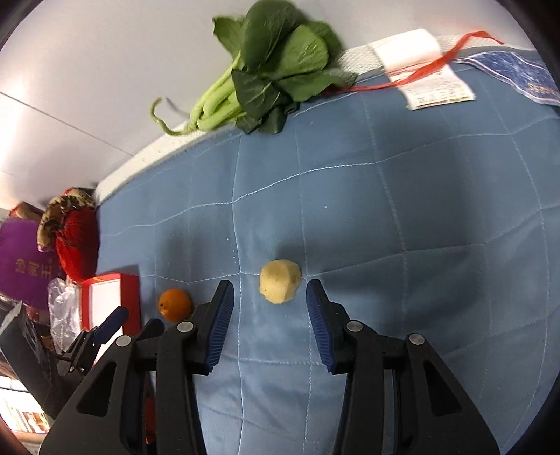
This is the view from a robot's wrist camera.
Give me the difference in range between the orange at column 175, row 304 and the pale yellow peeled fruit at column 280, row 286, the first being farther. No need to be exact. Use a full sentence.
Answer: The additional distance from the camera to the orange at column 175, row 304, beyond the pale yellow peeled fruit at column 280, row 286, is 4 cm.
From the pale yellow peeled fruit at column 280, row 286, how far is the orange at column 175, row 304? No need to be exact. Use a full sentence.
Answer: Measured in 3D, the distance from the pale yellow peeled fruit at column 280, row 286 to the orange at column 175, row 304 is 11 cm.
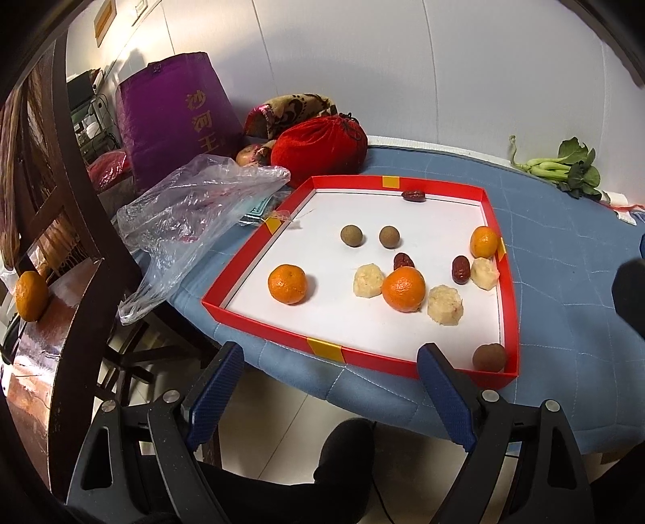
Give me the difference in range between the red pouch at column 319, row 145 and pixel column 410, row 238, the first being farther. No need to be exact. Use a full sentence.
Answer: The additional distance from the camera to the red pouch at column 319, row 145, beyond pixel column 410, row 238, is 9 cm.
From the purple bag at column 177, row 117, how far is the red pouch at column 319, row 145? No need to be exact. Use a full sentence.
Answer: Measured in 3D, the distance from the purple bag at column 177, row 117 to the red pouch at column 319, row 145 is 27 cm.
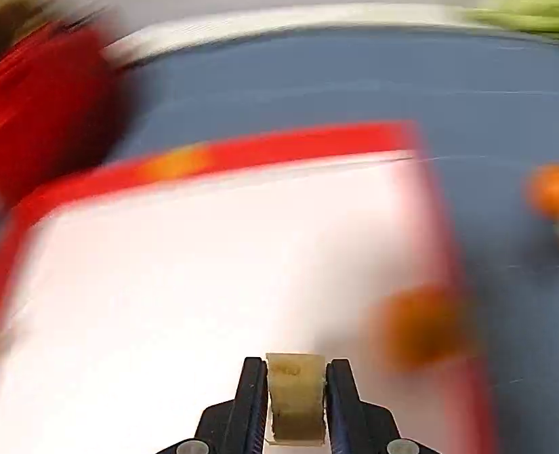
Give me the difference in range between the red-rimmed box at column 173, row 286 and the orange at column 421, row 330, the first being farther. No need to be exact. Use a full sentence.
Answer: The additional distance from the camera to the red-rimmed box at column 173, row 286, beyond the orange at column 421, row 330, is 7 cm.
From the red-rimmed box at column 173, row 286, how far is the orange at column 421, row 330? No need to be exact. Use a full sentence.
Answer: Measured in 3D, the distance from the red-rimmed box at column 173, row 286 to the orange at column 421, row 330 is 13 cm.
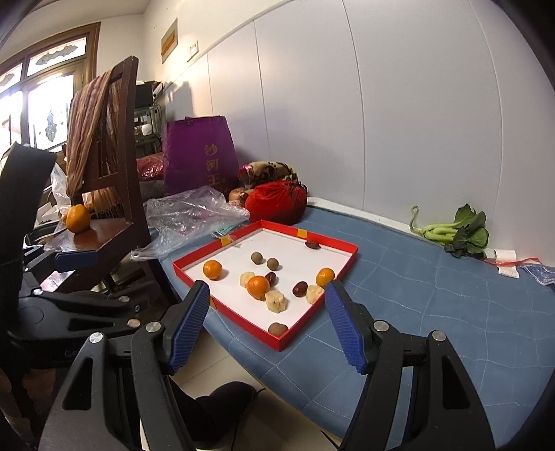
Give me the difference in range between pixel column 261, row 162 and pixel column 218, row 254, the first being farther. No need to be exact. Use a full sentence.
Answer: The additional distance from the camera to pixel column 261, row 162, beyond pixel column 218, row 254, is 16 cm.
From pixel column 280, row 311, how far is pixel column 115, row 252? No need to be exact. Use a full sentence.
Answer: Measured in 3D, the distance from pixel column 280, row 311 to pixel column 115, row 252 is 38 cm.
